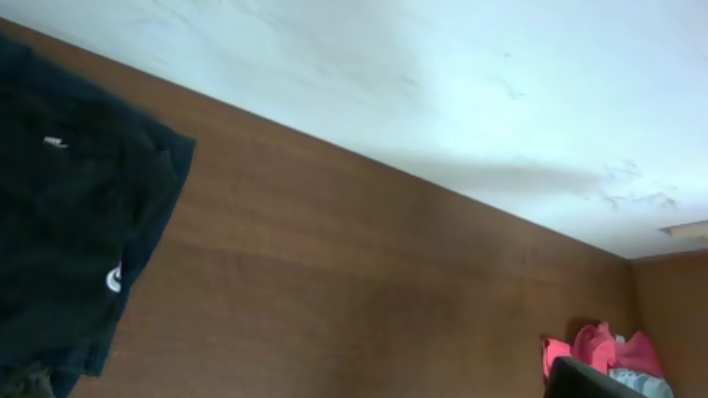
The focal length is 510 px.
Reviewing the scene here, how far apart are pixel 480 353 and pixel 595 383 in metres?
0.64

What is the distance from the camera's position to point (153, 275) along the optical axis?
0.41 metres

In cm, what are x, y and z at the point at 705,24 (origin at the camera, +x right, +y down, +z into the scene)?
(25.9, -12.9, 40.1)

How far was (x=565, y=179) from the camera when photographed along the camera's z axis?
0.70 meters

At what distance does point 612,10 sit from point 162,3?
0.33m

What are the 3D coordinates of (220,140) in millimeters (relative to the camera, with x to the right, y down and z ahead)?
(-132, -57, 489)

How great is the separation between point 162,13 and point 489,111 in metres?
0.32

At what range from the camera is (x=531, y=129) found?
1.848ft

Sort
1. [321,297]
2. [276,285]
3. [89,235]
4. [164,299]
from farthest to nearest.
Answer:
[321,297]
[276,285]
[164,299]
[89,235]

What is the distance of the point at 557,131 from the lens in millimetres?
567

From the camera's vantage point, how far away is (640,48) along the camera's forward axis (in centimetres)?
42.8

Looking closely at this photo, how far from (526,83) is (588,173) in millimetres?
255

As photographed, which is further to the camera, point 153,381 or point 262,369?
point 262,369

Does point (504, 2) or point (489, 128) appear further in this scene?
point (489, 128)

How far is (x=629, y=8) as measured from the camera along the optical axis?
384 mm

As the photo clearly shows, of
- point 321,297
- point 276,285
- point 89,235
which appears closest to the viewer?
point 89,235

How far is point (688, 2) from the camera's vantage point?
0.38m

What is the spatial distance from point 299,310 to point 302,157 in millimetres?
167

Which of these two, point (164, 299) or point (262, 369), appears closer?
point (164, 299)

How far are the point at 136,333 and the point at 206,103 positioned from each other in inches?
8.97

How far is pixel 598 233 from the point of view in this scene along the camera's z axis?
94.1 cm

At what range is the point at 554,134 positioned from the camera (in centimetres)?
57.1

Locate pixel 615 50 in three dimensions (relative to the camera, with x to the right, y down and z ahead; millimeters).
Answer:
(209, -120, 430)
